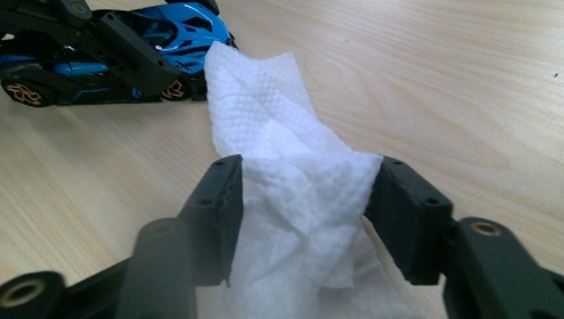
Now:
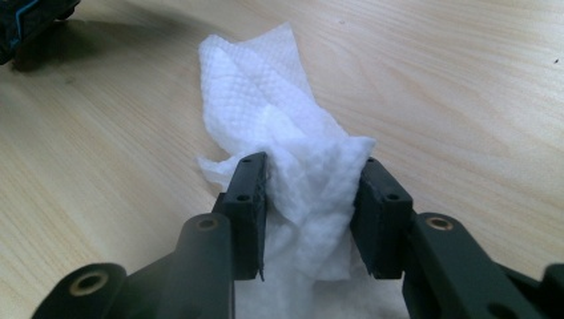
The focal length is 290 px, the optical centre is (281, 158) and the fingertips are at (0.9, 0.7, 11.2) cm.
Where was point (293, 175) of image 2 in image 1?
[300, 187]
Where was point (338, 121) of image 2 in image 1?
[340, 137]
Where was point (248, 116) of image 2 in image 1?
[253, 134]
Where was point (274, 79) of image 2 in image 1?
[278, 98]
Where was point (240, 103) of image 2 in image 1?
[244, 122]
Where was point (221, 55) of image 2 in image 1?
[224, 74]
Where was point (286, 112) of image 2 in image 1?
[290, 128]
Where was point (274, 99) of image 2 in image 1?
[278, 116]
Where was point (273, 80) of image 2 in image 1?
[277, 99]
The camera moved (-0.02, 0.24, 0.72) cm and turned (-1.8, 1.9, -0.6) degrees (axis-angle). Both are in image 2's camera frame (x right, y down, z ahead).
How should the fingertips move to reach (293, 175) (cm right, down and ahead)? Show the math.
Match in image 1: (300, 187)
Lens distortion: small
With the camera's turn undone = (300, 187) rotated by (1.8, -1.9, 0.6) degrees = (290, 178)
Disparity in x = 290 - 293 = -3 px, too small to triangulate
Depth ≈ 8.9 cm
Right of the camera = (x - centre x) * depth / focal length = (293 - 281) * 8.9 / 290 = 0.4 cm
Down from the camera = (y - centre y) * depth / focal length = (175 - 158) * 8.9 / 290 = 0.5 cm
From the fingertips = (right, down, depth) - fingertips = (0.4, 0.5, 8.9) - (0.9, 0.7, 11.2) = (-0.5, -0.2, -2.3) cm
Would the fingertips close on that exact spot? yes
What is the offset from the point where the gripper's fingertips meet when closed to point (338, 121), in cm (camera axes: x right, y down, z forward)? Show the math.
Match in image 1: (340, 137)
Lens distortion: small
With the camera's turn undone = (340, 137) rotated by (1.8, -1.9, 0.6) degrees = (330, 129)
Disparity in x = 330 - 338 = -8 px, too small to triangulate
Depth ≈ 13.3 cm
Right of the camera = (x - centre x) * depth / focal length = (338 - 281) * 13.3 / 290 = 2.6 cm
Down from the camera = (y - centre y) * depth / focal length = (121 - 158) * 13.3 / 290 = -1.7 cm
From the fingertips = (right, down, depth) - fingertips = (2.6, -1.7, 13.3) - (0.9, 0.7, 11.2) = (1.7, -2.4, 2.1) cm
Would the fingertips close on that exact spot? no
